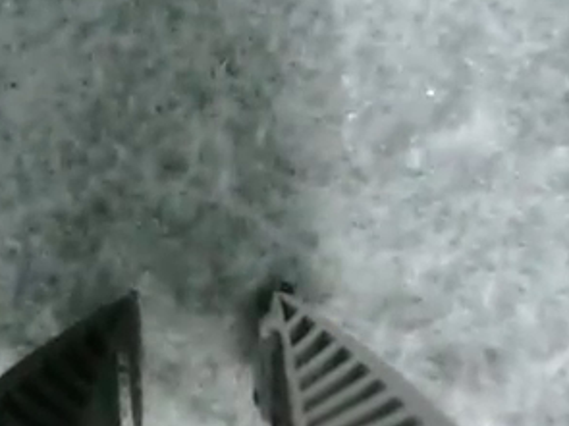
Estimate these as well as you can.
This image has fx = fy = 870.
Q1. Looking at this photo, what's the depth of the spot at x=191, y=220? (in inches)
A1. 5.0 inches.

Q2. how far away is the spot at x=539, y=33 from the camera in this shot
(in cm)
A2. 13.4 centimetres.

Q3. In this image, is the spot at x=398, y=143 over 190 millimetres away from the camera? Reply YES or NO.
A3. NO.

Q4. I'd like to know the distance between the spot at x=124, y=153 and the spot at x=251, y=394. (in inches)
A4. 1.6 inches.

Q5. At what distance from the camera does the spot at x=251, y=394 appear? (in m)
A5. 0.130 metres.

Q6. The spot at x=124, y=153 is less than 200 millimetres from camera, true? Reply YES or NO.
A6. YES.

